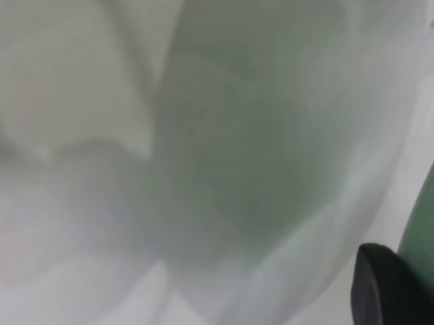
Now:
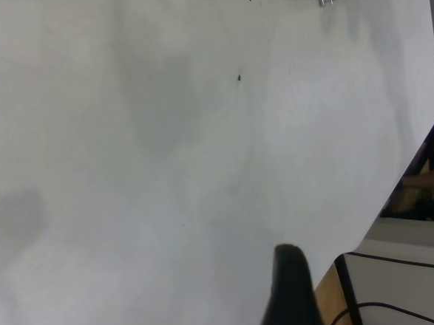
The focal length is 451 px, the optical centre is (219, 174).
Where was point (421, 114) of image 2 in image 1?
out of view
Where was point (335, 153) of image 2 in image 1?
out of view
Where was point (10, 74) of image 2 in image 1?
out of view
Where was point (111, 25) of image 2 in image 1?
out of view
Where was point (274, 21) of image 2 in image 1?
out of view
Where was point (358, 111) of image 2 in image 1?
out of view
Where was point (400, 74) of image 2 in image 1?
out of view
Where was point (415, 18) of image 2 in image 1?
out of view
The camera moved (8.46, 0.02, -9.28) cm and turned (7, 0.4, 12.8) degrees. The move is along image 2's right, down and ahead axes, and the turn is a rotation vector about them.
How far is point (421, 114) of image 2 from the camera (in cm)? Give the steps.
Match in image 1: out of view, so can't triangulate
Estimated depth ~ 73.1 cm
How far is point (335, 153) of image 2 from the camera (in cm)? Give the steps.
Match in image 1: out of view, so can't triangulate
Estimated depth ~ 50.1 cm
